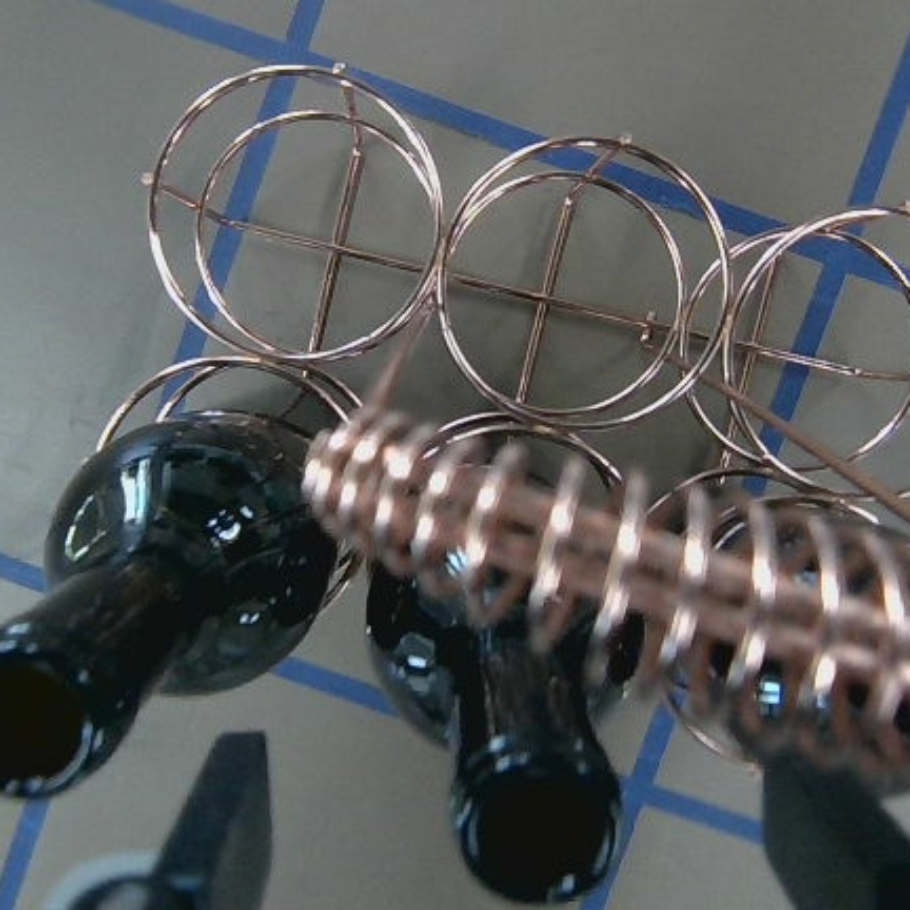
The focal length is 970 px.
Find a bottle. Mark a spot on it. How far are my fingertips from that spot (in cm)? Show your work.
Where the fingertips would meet: at (512, 765), depth ≈ 16.0 cm
Bottle: at (188, 552), depth ≈ 21.0 cm
Forward = object depth - fingertip depth = 21.0 - 16.0 = 5.0 cm
Right of the fingertips ≈ -6.6 cm
Down from the fingertips ≈ -2.7 cm
Straight-line distance = √(forward² + right² + down²) = √(5.0² + (-6.6)² + (-2.7)²) = 8.7 cm
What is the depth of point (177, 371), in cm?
29.3
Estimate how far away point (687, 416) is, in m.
0.399
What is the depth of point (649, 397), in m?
0.399
